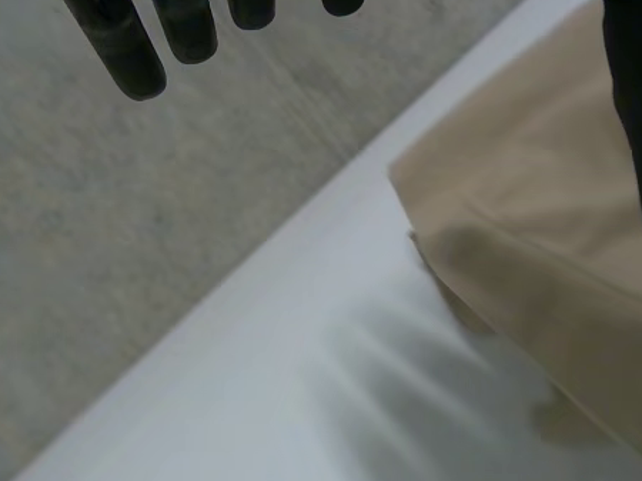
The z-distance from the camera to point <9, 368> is 601 millimetres.
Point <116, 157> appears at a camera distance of 601 millimetres.
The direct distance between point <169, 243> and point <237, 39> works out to 238 millimetres.
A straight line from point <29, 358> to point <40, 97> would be 269 millimetres long.
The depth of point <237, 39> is 619 millimetres.
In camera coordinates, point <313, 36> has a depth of 643 millimetres.
